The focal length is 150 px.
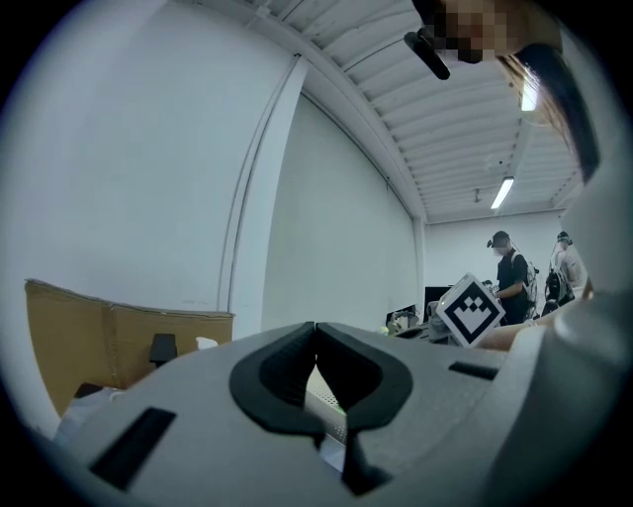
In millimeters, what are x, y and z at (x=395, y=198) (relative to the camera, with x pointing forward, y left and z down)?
(2444, -1439, -953)

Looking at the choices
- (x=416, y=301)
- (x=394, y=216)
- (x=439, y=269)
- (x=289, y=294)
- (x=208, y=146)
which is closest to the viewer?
(x=208, y=146)

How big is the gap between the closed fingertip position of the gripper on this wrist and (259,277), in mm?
362

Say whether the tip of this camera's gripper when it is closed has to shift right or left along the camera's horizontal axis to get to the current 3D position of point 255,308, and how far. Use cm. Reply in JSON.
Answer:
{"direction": "left", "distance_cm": 18.6}

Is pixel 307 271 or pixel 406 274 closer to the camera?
pixel 307 271

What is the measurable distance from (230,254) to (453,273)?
16.286 feet

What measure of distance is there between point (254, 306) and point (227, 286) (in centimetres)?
9.7

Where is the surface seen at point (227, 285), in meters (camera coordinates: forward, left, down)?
(0.370, 0.242, 0.096)

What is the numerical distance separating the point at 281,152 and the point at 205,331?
63.5cm

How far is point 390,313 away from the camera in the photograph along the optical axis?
1798mm

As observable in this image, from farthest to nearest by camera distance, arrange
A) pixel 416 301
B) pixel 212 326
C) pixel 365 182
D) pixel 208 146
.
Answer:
pixel 416 301, pixel 365 182, pixel 208 146, pixel 212 326

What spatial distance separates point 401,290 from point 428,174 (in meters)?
2.274

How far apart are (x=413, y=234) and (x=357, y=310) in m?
3.238

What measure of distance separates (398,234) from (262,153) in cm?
239.7

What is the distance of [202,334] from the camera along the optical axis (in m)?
0.285

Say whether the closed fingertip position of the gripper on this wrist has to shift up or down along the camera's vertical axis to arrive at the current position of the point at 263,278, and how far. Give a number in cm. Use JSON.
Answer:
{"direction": "down", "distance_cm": 3.1}

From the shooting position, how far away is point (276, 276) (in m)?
0.697

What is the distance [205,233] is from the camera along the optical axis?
0.349 m

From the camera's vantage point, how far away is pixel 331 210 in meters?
1.051

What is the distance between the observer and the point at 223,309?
1.160 ft

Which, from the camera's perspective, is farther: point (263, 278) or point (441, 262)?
point (441, 262)

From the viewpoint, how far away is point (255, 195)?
17.10 inches

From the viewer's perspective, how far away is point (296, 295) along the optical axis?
0.770 metres

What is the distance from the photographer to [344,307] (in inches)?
42.37

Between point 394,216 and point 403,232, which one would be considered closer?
point 394,216

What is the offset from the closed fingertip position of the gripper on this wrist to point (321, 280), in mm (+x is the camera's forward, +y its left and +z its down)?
(810, -29, 134)

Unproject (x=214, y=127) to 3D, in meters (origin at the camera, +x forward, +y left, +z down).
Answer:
(0.356, 0.343, -0.417)
